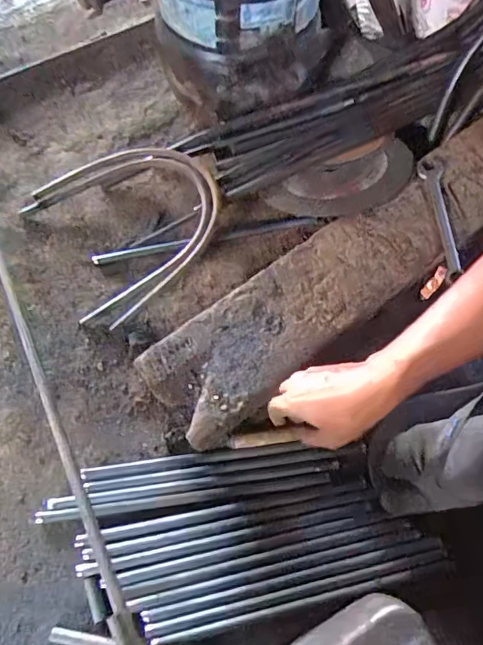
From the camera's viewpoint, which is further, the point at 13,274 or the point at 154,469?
the point at 13,274

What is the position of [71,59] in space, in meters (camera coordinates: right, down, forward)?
(-0.296, -0.455, 0.839)

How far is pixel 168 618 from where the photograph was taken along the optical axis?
468 millimetres

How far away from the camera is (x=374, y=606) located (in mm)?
446

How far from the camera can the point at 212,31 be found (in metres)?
0.62

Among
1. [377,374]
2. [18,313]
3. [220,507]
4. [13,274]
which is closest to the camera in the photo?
[377,374]

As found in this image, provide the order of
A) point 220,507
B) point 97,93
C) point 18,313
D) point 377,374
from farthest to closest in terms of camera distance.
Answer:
point 97,93 > point 18,313 > point 220,507 > point 377,374

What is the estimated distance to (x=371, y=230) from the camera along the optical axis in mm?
607

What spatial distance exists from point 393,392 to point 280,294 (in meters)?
0.19

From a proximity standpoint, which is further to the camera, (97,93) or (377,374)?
(97,93)

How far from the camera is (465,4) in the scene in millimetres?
749

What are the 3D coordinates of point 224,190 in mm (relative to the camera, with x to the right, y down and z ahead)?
(-24, -186, 680)

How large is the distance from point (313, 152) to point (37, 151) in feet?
1.40

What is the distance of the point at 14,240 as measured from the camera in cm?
66.4

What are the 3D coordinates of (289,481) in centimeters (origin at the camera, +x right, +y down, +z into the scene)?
(5.2, 17.2, 52.6)

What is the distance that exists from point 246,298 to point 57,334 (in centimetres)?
24.4

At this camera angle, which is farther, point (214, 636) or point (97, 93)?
point (97, 93)

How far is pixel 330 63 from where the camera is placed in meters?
0.75

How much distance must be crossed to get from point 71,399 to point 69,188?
31.5cm

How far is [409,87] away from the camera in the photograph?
72.6 cm

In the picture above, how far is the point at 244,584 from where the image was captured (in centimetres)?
48.4

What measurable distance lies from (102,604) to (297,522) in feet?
0.68

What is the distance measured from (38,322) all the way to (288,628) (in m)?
0.45
